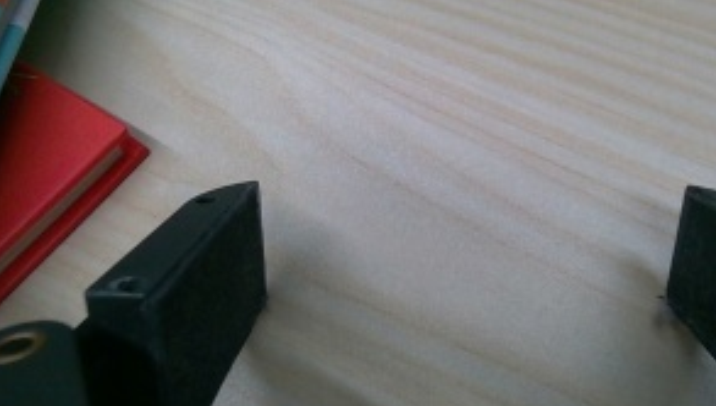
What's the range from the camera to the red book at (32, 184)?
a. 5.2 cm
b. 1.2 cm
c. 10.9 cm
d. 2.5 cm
c
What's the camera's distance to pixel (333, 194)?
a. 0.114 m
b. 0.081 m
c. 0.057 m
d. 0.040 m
a
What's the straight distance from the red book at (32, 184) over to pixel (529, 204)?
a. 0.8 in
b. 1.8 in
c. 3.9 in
c
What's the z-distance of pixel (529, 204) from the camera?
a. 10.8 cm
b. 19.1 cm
a
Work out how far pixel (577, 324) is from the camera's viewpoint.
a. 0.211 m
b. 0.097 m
b
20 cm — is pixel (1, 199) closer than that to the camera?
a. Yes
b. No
a
